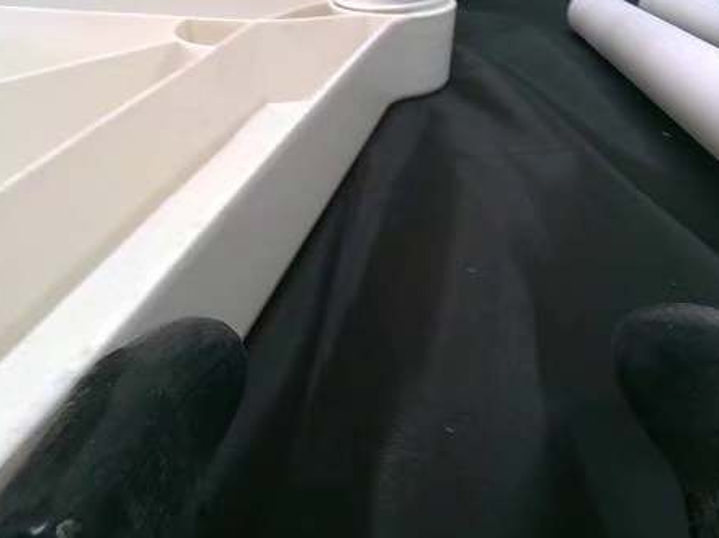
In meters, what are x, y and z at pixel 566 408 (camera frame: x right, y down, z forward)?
(0.042, 0.028, 0.129)

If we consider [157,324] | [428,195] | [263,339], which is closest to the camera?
[157,324]

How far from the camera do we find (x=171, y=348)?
82 mm

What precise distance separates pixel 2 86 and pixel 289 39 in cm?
9.7

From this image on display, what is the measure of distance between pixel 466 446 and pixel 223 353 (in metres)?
0.05

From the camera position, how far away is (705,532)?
73 mm

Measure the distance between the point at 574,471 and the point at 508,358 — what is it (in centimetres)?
3.2

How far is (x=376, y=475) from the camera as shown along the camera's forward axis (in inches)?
4.60

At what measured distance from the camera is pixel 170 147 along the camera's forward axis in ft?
0.59

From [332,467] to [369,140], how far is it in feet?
0.47

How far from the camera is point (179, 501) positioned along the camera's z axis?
0.07 meters

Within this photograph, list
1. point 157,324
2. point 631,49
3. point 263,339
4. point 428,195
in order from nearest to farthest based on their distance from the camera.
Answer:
point 157,324 < point 263,339 < point 428,195 < point 631,49

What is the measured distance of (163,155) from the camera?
176 mm

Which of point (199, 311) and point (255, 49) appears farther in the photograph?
point (255, 49)

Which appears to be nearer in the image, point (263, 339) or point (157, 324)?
point (157, 324)

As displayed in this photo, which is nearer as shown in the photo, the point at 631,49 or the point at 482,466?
the point at 482,466

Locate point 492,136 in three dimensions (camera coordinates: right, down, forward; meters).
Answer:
(0.050, -0.050, 0.244)

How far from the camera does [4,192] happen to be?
4.84 inches

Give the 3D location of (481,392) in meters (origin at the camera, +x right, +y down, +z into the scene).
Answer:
(0.025, 0.025, 0.133)

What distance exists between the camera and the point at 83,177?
0.14 m

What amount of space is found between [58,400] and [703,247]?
165mm

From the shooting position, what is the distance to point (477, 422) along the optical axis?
4.99 inches

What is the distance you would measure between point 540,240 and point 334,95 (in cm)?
7.0
